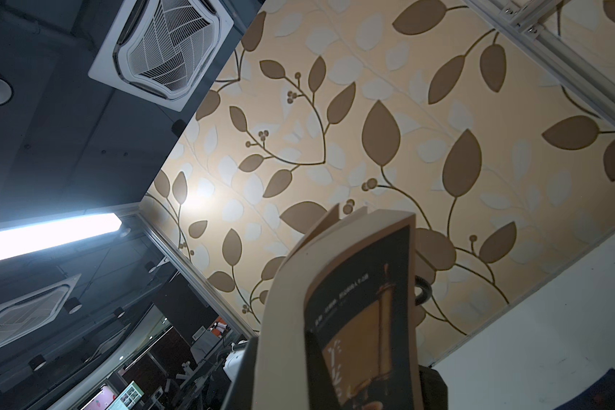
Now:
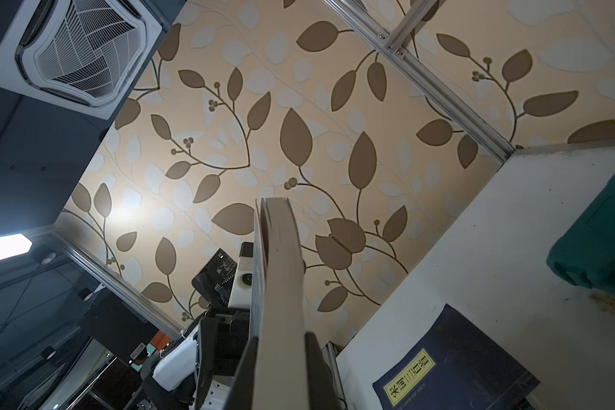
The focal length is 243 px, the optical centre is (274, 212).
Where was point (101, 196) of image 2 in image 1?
[179, 183]
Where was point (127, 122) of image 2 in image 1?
[207, 113]
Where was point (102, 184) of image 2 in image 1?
[181, 172]
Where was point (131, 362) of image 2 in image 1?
[191, 340]
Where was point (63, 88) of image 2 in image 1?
[147, 82]
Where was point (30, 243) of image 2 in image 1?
[120, 222]
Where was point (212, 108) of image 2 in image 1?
[290, 100]
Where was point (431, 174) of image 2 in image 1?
[558, 185]
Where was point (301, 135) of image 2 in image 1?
[387, 131]
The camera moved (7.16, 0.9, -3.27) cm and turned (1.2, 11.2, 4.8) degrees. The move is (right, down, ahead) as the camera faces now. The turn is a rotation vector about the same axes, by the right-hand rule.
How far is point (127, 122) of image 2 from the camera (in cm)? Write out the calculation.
Same point in image 1: (207, 113)
Lens distortion: small, but non-square pixels can throw off triangulation
Estimated depth ≈ 74.2 cm
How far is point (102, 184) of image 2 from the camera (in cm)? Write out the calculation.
Same point in image 1: (181, 172)
Lens distortion: small
With the camera's turn undone = (181, 172) rotated by (-1.2, -11.2, -4.8) degrees = (118, 184)
Shift in x = 118 − 102 = 16 px
Pixels from centre = 118 − 274 = -156 px
Depth = (focal length × move right − pixels from centre × move ahead) / shift = (243 × 7.16 − (-156) × (-3.27)) / 16 = (1739.88 − 510.12) / 16 = 1229.76 / 16 = 76.9 cm
